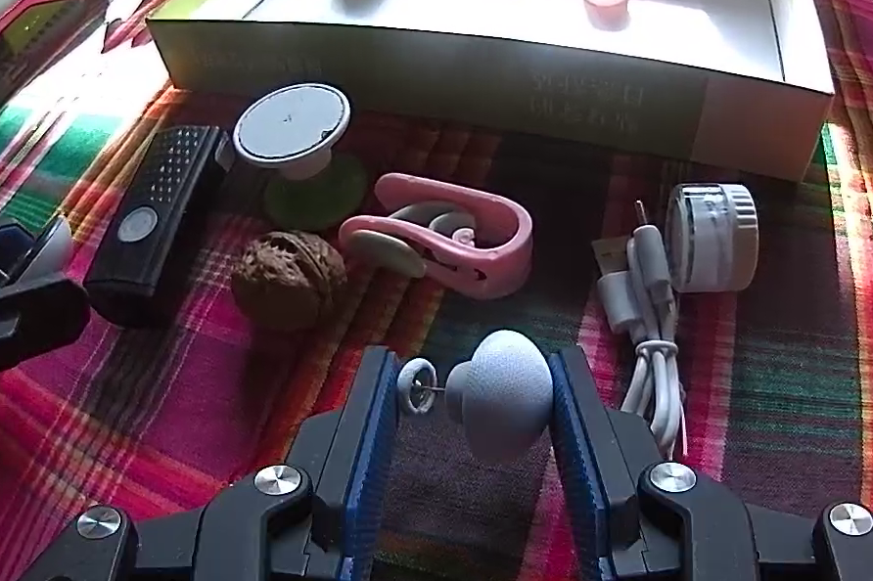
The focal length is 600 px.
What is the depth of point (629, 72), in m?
0.16
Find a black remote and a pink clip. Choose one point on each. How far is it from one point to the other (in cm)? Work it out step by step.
Black remote: pixel (136, 274), depth ≈ 14.2 cm
Pink clip: pixel (435, 230), depth ≈ 15.3 cm
Gap across the image ≈ 8.0 cm
Depth gap = 15.3 - 14.2 = 1.1 cm
Straight-line distance = sqrt(gap across the image^2 + depth gap^2) = sqrt(8.0^2 + 1.1^2) = 8.1 cm
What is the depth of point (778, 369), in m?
0.13
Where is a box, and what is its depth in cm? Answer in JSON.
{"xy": [446, 44], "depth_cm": 17.2}
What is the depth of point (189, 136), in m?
0.18
